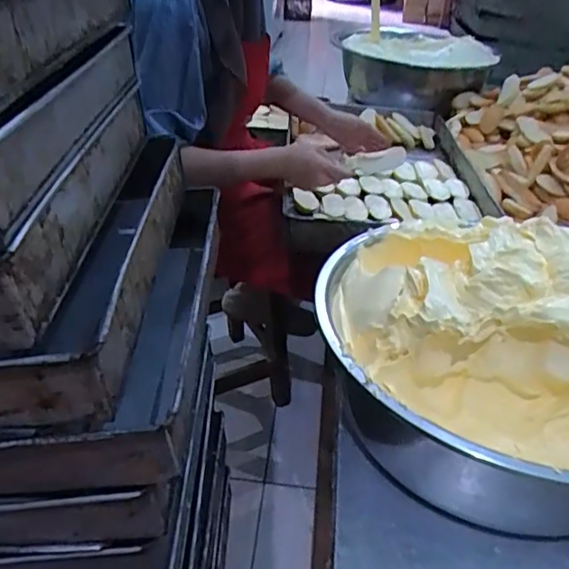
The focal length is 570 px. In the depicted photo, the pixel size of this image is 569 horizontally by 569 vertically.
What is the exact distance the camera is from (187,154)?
872 millimetres

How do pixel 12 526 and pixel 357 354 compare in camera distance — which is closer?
pixel 12 526

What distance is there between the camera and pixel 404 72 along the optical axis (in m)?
1.47

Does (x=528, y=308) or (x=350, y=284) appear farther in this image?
(x=350, y=284)

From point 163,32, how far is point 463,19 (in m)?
1.32

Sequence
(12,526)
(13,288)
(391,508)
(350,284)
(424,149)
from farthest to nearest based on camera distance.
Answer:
(424,149) > (350,284) > (391,508) > (12,526) > (13,288)

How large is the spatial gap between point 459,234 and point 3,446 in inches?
20.15

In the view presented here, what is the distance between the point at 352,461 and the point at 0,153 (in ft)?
1.38

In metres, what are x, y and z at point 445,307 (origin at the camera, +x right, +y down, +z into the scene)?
(0.133, 0.019, 0.466)

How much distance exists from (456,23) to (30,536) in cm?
189.0

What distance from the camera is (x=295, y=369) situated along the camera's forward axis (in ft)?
4.90

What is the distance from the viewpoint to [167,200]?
21.24 inches

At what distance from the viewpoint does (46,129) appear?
33.6cm

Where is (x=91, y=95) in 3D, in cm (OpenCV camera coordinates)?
(-14.4, -14.2, 42.4)

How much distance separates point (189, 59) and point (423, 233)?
40.4 cm

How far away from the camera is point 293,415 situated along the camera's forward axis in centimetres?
141.6

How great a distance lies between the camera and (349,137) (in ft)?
4.06

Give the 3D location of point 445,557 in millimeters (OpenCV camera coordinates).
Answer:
(137, 232, 482)

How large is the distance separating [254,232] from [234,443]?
632 mm

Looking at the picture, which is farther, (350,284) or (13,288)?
(350,284)

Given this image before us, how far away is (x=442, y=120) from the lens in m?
1.37

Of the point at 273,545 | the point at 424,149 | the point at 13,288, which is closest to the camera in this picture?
the point at 13,288

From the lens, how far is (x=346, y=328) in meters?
0.54
